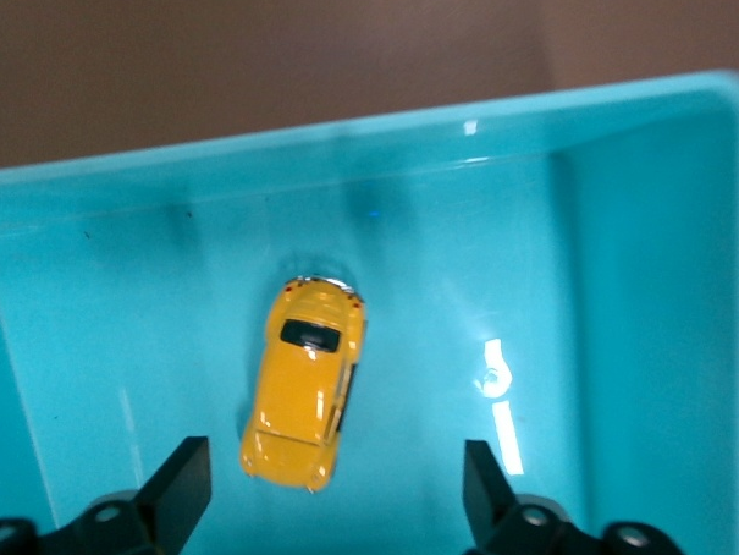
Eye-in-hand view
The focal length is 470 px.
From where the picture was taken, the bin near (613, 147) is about 18.2cm away.
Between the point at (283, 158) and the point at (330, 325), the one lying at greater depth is the point at (330, 325).
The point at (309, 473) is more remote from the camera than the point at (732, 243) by 7.4cm.
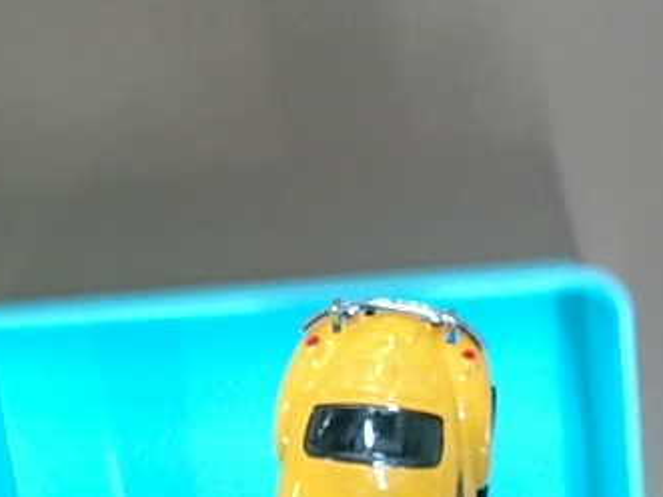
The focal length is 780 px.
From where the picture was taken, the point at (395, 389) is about 14.6cm away.
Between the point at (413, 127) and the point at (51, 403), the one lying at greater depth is the point at (51, 403).
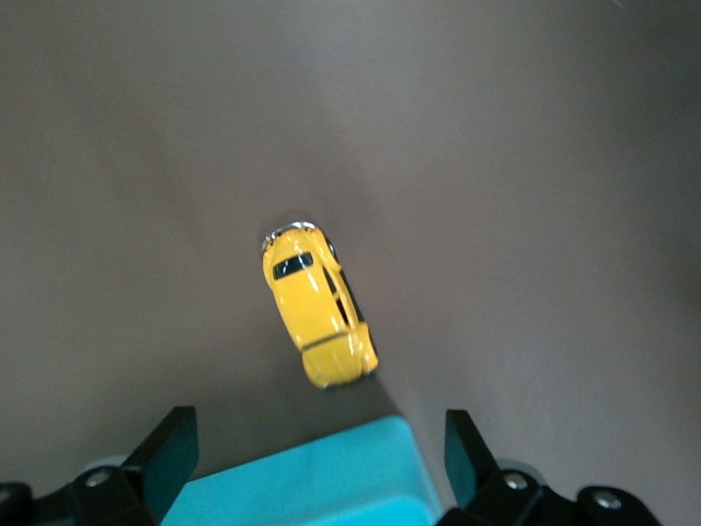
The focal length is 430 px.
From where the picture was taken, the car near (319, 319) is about 25.4cm away.
